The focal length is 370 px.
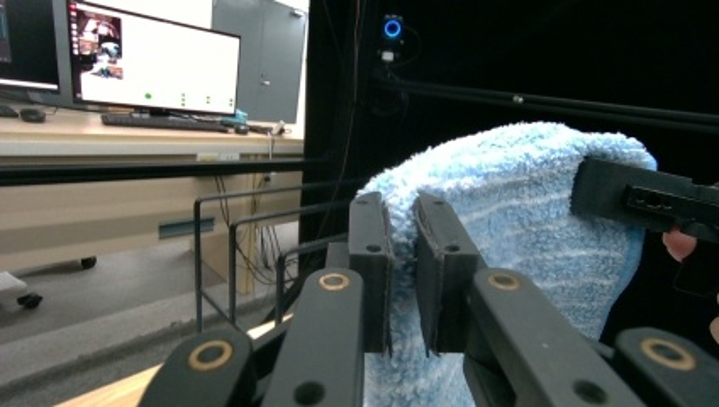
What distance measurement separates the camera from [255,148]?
60.33 inches

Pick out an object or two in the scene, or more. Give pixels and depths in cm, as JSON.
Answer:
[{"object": "towel", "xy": [518, 221], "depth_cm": 15.5}]

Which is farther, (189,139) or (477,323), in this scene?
(189,139)

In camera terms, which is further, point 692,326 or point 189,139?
point 189,139

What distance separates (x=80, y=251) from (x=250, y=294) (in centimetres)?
72.9

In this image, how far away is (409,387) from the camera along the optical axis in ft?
0.31

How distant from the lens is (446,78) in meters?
1.29

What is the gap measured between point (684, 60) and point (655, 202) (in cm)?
100.0

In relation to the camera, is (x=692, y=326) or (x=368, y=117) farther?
(x=368, y=117)

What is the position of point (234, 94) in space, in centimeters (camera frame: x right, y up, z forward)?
(-58.1, 50.9, 170.4)

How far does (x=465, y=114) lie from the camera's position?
4.053 feet

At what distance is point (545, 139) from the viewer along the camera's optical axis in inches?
6.37

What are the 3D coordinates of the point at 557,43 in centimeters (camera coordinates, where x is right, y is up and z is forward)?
(55.6, 45.3, 103.1)

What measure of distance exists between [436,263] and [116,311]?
176.7cm

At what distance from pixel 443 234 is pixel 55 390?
1.47 m

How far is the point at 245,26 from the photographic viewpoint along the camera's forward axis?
4144mm

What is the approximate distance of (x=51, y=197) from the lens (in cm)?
111.3

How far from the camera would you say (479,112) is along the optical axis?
3.933 feet
